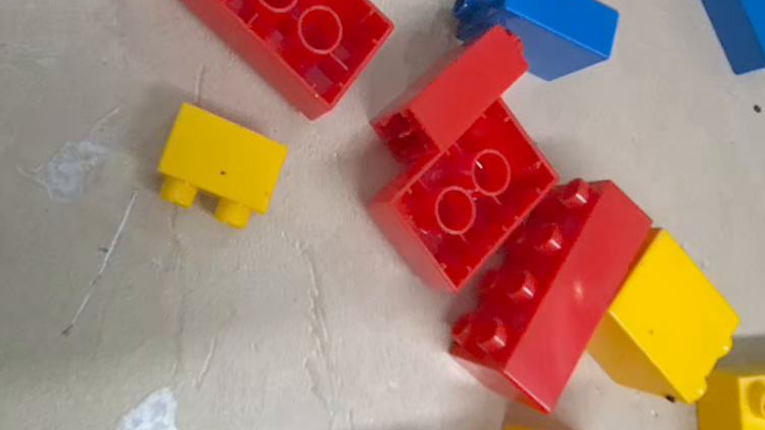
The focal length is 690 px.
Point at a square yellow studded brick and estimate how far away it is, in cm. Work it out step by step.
Pixel: (222, 158)
Edges: (166, 147), (274, 190)
Apparent size = sqrt((274 - 166)^2 + (190 - 147)^2) = 116 px
Physical size ≈ 3.1 cm
Distance from the camera = focal length * physical size / apparent size = 690 * 3.1 / 116 = 18.4 cm
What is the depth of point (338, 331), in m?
0.21
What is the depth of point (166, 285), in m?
0.20
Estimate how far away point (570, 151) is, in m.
0.24
